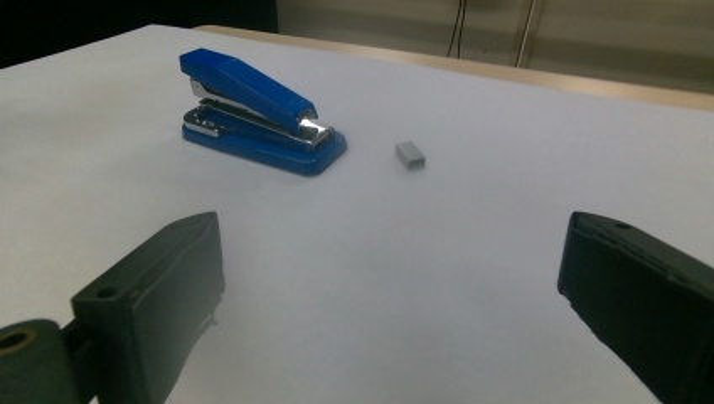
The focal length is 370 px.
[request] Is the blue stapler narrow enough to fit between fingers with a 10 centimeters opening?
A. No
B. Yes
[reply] B. Yes
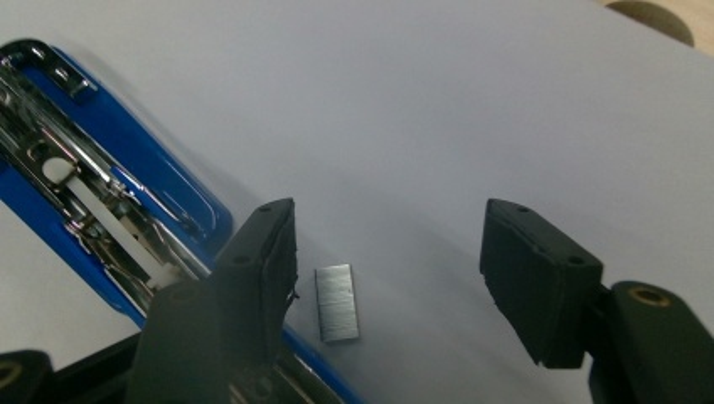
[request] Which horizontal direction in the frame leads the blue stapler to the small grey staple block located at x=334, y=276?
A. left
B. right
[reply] B. right
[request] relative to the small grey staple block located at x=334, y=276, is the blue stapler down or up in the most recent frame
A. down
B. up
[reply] B. up
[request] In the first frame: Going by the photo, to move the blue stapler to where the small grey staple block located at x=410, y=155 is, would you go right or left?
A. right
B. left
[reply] A. right
